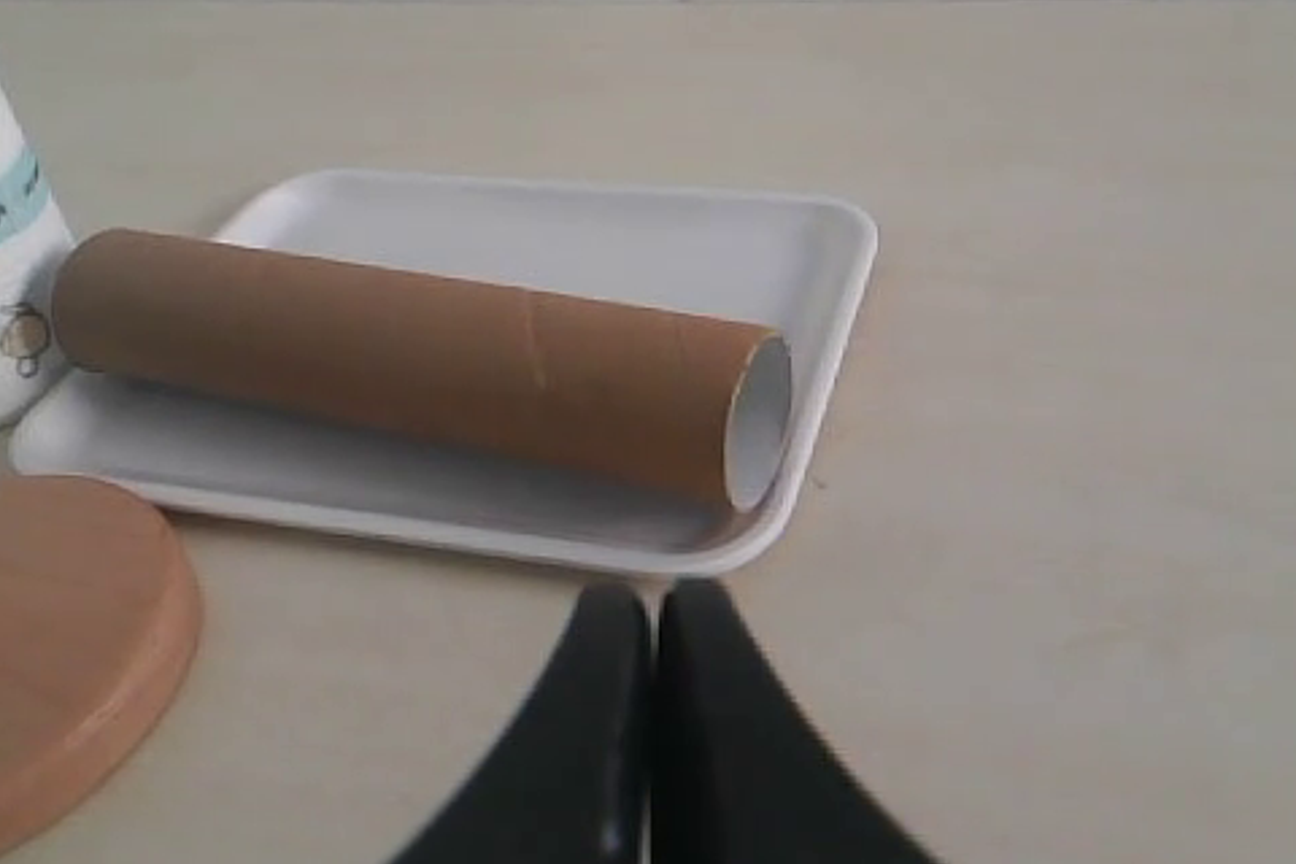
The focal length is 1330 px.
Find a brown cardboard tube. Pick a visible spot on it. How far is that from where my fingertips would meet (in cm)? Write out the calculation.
Where the fingertips would meet: at (656, 675), depth ~ 12.0 cm
Brown cardboard tube: at (652, 398), depth ~ 35.6 cm
Forward = object depth - fingertip depth = 35.6 - 12.0 = 23.6 cm
Right of the fingertips ~ -0.2 cm
Down from the fingertips ~ -1.1 cm
Distance = sqrt(forward**2 + right**2 + down**2) = sqrt(23.6**2 + (-0.2)**2 + (-1.1)**2) = 23.6 cm
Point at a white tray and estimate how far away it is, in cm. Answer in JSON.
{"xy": [765, 257], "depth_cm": 49.5}
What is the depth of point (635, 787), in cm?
8.6
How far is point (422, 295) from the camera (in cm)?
40.1
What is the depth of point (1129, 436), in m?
0.396
